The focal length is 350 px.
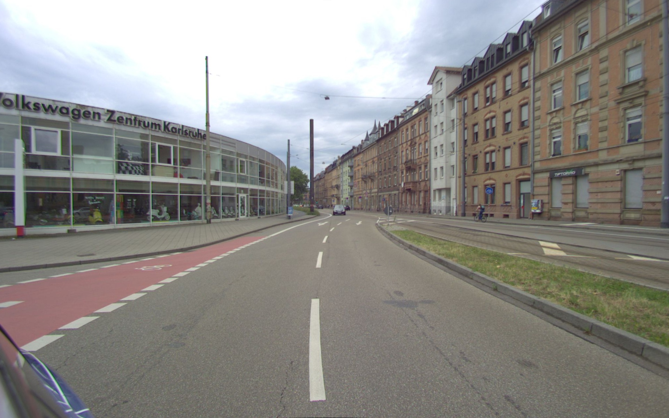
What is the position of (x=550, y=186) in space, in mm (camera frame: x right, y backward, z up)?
(17523, -27597, 1630)

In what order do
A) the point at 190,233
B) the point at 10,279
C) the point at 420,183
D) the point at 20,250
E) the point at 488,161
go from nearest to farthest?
the point at 10,279 < the point at 20,250 < the point at 190,233 < the point at 488,161 < the point at 420,183

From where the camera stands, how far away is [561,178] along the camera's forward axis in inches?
1051

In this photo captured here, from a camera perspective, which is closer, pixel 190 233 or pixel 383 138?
pixel 190 233

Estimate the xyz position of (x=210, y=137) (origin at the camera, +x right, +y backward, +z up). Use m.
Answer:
(-9.64, -28.11, 5.51)

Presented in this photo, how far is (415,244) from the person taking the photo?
1138 centimetres

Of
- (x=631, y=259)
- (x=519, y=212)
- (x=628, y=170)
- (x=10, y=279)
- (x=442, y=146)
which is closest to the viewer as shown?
(x=10, y=279)

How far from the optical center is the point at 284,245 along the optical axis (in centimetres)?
1383

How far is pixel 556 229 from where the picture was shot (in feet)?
65.4

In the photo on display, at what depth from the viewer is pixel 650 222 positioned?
65.4 ft

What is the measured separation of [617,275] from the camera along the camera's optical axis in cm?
596

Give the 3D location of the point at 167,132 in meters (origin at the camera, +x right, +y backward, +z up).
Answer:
(-11.39, -24.50, 5.16)

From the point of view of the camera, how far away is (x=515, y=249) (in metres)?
10.7

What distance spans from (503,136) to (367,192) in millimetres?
41593

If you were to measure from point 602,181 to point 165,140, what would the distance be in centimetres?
3015

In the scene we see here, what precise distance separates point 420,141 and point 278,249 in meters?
44.1

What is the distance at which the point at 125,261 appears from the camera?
1063 cm

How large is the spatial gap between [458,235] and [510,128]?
21.2 meters

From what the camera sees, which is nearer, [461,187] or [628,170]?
[628,170]

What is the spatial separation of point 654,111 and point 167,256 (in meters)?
26.1

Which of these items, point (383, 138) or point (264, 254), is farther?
point (383, 138)

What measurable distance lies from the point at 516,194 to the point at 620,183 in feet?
31.9

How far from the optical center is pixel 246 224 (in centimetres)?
2740
